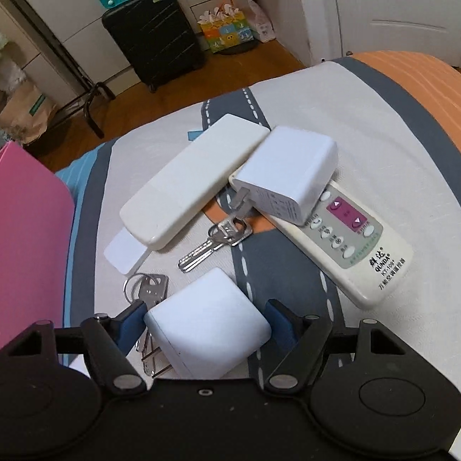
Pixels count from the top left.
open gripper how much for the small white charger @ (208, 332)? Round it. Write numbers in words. Five centimetres.
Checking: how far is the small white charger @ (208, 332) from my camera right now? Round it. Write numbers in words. Thirteen centimetres.
